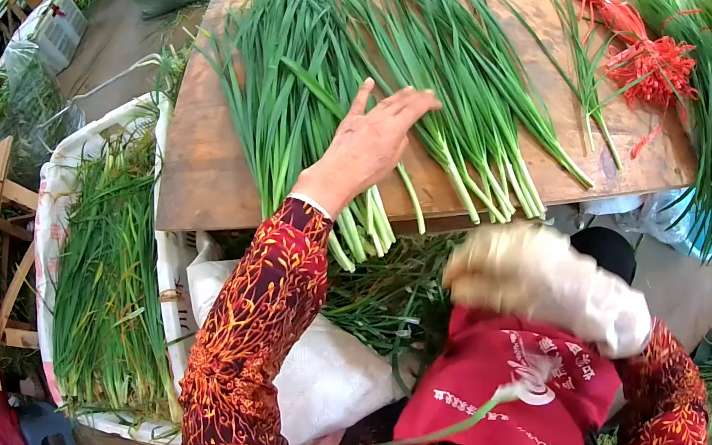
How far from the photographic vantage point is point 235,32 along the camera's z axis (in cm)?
44.4

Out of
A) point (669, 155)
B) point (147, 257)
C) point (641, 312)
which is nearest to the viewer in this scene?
point (641, 312)

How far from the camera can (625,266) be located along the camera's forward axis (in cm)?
34.8

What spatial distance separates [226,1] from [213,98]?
232 mm

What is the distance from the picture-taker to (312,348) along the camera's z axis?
37.6 centimetres

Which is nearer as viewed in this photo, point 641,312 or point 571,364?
point 641,312

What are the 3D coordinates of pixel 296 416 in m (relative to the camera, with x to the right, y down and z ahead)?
(-0.068, 0.212, 0.319)

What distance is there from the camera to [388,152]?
310 mm

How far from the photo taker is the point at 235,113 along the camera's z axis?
404 mm

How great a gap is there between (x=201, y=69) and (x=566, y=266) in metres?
0.53

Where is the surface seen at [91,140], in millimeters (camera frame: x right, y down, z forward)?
(-688, -179, 646)

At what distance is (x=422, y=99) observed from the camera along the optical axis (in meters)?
0.34

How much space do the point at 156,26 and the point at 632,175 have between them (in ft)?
5.89

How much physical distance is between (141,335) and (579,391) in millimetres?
717

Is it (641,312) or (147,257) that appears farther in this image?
(147,257)

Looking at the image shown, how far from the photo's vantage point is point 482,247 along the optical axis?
0.810 ft

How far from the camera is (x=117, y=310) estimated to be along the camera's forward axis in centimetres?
56.4

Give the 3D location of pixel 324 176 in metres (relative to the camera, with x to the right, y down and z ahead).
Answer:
(-0.028, -0.041, 0.299)

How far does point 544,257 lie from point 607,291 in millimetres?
63

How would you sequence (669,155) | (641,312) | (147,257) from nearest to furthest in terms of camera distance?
(641,312)
(669,155)
(147,257)

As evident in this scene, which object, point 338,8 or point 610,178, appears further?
point 338,8

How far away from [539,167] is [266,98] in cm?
33.0

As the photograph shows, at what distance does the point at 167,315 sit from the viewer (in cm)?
46.2
